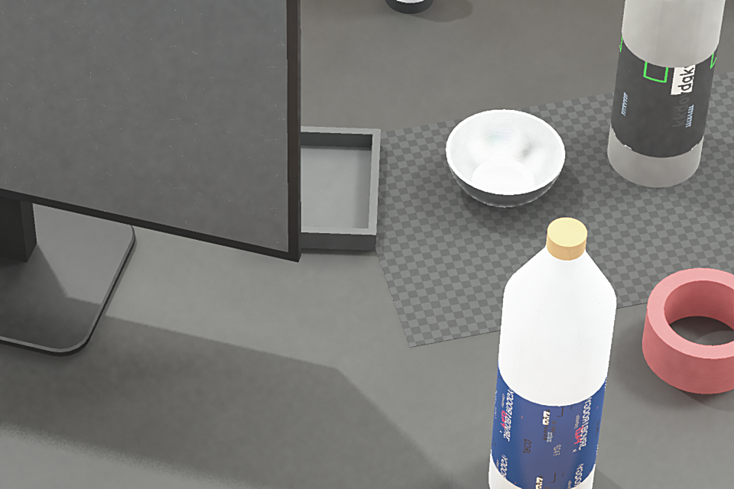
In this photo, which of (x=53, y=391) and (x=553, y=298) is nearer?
(x=553, y=298)

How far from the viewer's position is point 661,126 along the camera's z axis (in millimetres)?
2411

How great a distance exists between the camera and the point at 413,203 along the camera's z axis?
8.041 feet

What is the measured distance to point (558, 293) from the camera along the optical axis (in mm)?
2022

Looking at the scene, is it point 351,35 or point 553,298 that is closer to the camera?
point 553,298

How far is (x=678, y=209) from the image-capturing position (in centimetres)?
245.1

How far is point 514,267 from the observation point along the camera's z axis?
7.872 ft

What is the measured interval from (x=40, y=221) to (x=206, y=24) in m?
0.404

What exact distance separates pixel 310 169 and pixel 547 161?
0.731 feet

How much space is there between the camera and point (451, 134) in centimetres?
245.0

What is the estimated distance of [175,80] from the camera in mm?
2140

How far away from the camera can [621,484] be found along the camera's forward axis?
7.334ft

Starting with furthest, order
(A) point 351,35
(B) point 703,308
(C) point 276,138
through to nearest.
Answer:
(A) point 351,35
(B) point 703,308
(C) point 276,138

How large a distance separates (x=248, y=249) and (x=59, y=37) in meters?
0.260

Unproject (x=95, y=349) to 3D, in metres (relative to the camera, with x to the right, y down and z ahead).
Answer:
(-0.239, 0.093, 2.326)

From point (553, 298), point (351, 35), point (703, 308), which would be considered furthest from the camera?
point (351, 35)

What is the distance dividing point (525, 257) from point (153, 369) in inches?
14.14

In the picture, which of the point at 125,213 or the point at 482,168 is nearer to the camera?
the point at 125,213

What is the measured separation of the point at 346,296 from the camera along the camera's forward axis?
2373mm

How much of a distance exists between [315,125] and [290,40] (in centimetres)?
45.0

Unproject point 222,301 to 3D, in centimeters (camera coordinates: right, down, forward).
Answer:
(-12.9, 5.1, 236.6)

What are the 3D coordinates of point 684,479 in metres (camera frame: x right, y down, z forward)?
(0.270, 0.200, 2.240)

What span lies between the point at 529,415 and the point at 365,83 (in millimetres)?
553
